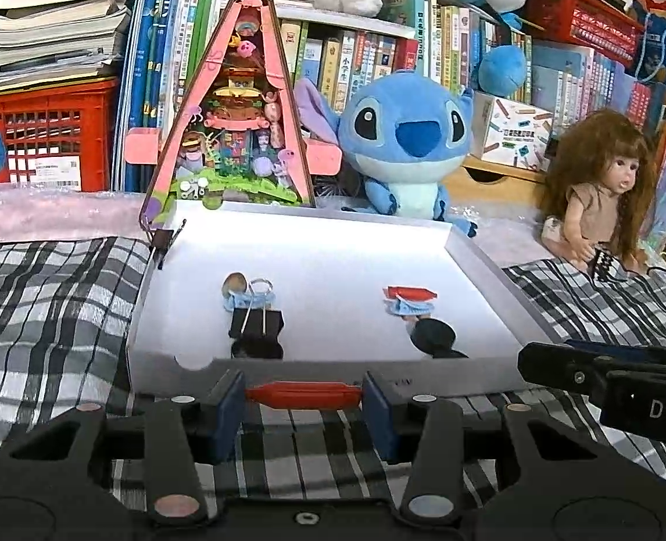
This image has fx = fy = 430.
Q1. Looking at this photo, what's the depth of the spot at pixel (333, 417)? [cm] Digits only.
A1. 24.4

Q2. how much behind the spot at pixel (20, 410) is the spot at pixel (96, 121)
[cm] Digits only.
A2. 22.4

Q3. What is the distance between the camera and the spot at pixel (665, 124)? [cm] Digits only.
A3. 60.4

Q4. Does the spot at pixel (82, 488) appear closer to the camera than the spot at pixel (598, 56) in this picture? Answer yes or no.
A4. yes

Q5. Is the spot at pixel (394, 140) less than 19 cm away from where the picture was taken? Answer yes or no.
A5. no

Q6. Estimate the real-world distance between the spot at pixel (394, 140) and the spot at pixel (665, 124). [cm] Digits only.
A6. 61.3

